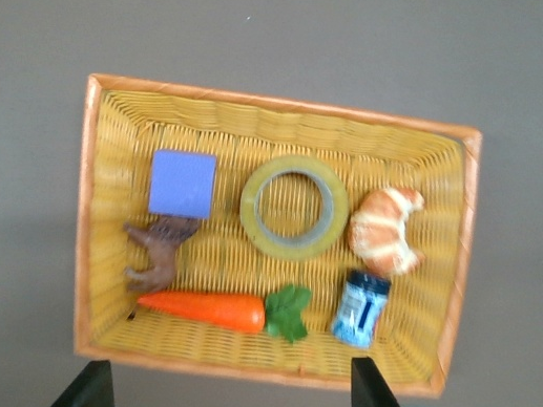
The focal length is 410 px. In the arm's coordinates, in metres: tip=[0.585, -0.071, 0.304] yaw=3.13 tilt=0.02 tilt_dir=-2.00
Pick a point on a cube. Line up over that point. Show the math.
Cube: pixel (183, 184)
Going straight down, the gripper lands at: (245, 244)
Error right in the picture ≈ -0.058 m
Error up in the picture ≈ 0.070 m
Picture right, in the arm's axes = (cos(yaw), sin(yaw)) = (cos(3.13), sin(3.13)) = (-1.000, 0.012)
Picture up, in the arm's axes = (-sin(yaw), cos(yaw)) = (-0.012, -1.000)
Move = error right × picture right + error up × picture up = -0.058 × (-1.000, 0.012) + 0.070 × (-0.012, -1.000) = (0.057, -0.071) m
New position = tip + move = (0.585, -0.071) + (0.057, -0.071) = (0.642, -0.142) m
Distance to move = √(0.057² + (-0.071)²) = 0.091 m
Lined up before the move (within 0.02 m)? 0.091 ≥ 0.02, so no
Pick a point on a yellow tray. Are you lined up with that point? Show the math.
Yellow tray: pixel (278, 105)
Going straight down, the gripper lands at: (245, 244)
Error right in the picture ≈ 0.034 m
Error up in the picture ≈ 0.143 m
Picture right, in the arm's axes = (cos(yaw), sin(yaw)) = (cos(3.13), sin(3.13)) = (-1.000, 0.012)
Picture up, in the arm's axes = (-sin(yaw), cos(yaw)) = (-0.012, -1.000)
Move = error right × picture right + error up × picture up = 0.034 × (-1.000, 0.012) + 0.143 × (-0.012, -1.000) = (-0.036, -0.143) m
New position = tip + move = (0.585, -0.071) + (-0.036, -0.143) = (0.549, -0.214) m
Distance to move = √((-0.036)² + (-0.143)²) = 0.147 m
Lined up (within 0.02 m)? 0.147 ≥ 0.02, so no
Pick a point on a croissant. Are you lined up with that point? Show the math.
Croissant: pixel (387, 229)
Going straight down, the gripper lands at: (245, 244)
Error right in the picture ≈ 0.150 m
Error up in the picture ≈ 0.020 m
Picture right, in the arm's axes = (cos(yaw), sin(yaw)) = (cos(3.13), sin(3.13)) = (-1.000, 0.012)
Picture up, in the arm's axes = (-sin(yaw), cos(yaw)) = (-0.012, -1.000)
Move = error right × picture right + error up × picture up = 0.150 × (-1.000, 0.012) + 0.020 × (-0.012, -1.000) = (-0.150, -0.018) m
New position = tip + move = (0.585, -0.071) + (-0.150, -0.018) = (0.435, -0.089) m
Distance to move = √((-0.150)² + (-0.018)²) = 0.151 m
Lined up (within 0.02 m)? 0.151 ≥ 0.02, so no
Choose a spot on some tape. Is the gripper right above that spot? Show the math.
Tape: pixel (293, 208)
Going straight down, the gripper lands at: (245, 244)
Error right in the picture ≈ 0.055 m
Error up in the picture ≈ 0.041 m
Picture right, in the arm's axes = (cos(yaw), sin(yaw)) = (cos(3.13), sin(3.13)) = (-1.000, 0.012)
Picture up, in the arm's axes = (-sin(yaw), cos(yaw)) = (-0.012, -1.000)
Move = error right × picture right + error up × picture up = 0.055 × (-1.000, 0.012) + 0.041 × (-0.012, -1.000) = (-0.055, -0.040) m
New position = tip + move = (0.585, -0.071) + (-0.055, -0.040) = (0.530, -0.111) m
Distance to move = √((-0.055)² + (-0.040)²) = 0.068 m
Lined up (within 0.02 m)? 0.068 ≥ 0.02, so no
